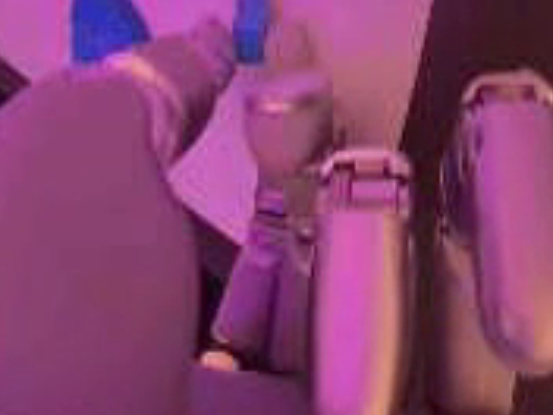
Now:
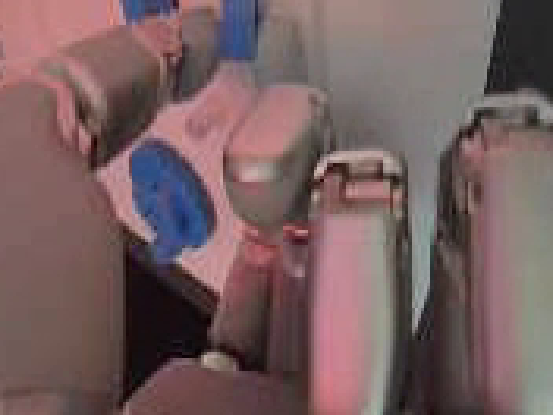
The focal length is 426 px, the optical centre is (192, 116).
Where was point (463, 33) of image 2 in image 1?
out of view
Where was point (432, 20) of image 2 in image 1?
out of view
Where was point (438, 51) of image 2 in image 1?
out of view
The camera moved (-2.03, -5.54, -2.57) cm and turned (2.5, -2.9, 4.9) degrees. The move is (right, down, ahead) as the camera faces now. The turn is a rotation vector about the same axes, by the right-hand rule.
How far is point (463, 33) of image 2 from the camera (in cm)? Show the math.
In image 1: out of view, so can't triangulate
Estimated depth ≈ 10.3 cm
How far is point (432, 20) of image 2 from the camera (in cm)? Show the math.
In image 1: out of view, so can't triangulate
Estimated depth ≈ 10.7 cm
